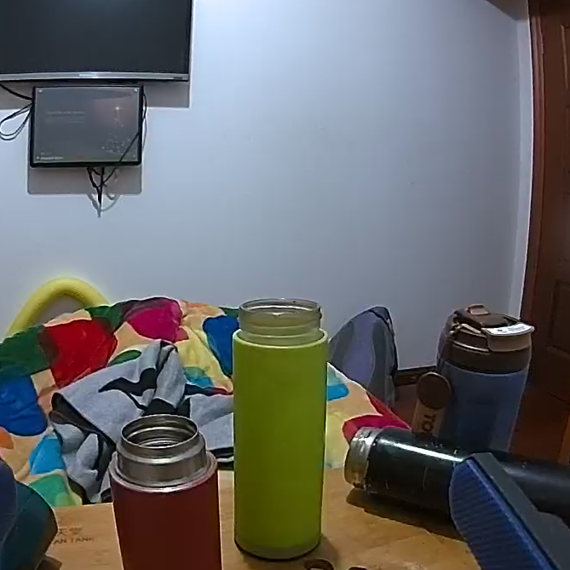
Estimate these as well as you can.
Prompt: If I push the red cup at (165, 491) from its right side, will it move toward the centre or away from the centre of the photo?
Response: away from the centre

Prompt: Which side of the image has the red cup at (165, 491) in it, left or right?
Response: left

